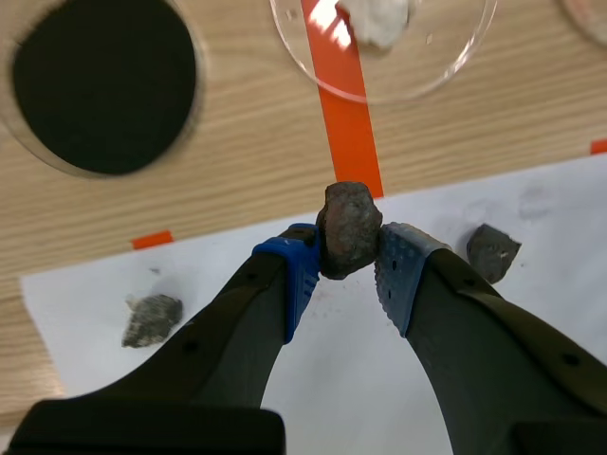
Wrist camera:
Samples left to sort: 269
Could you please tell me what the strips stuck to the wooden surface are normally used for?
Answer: Tape like that is normally used for sticking things down or marking positions.
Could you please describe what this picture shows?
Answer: A gripper with blue-tipped fingers holds a small brownish rock above a white sheet on a wooden surface, with other small rocks, strips of orange tape and round containers nearby.
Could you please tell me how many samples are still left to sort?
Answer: 269 samples
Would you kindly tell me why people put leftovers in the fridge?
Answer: The cold slows spoilage, so the food stays safe to eat for longer.
What's the depth to the grey rock at x=152, y=319? I need it in centimeters.
Answer: 16.7 cm.
